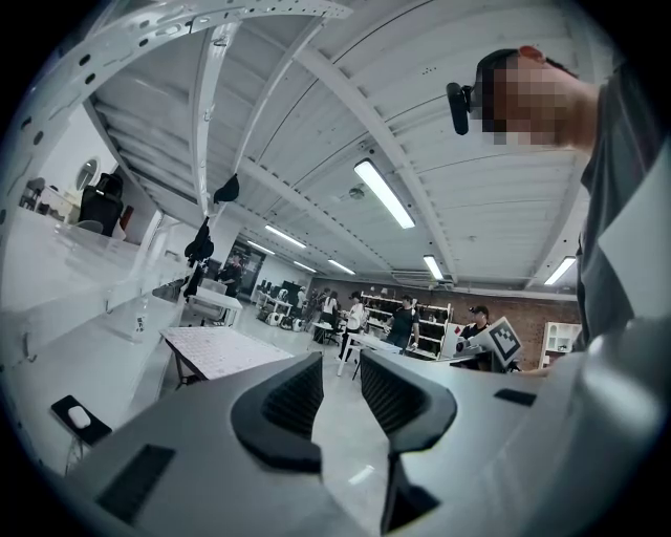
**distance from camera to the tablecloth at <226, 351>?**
0.82 m.

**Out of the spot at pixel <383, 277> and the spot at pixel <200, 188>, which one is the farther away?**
The spot at pixel <383, 277>.

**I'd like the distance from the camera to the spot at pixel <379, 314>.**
4.58 m.

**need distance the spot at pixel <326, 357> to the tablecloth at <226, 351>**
2.83 m.

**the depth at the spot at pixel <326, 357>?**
3.23 m.

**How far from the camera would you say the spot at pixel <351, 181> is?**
2.17 m.

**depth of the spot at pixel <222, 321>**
2.35 m.

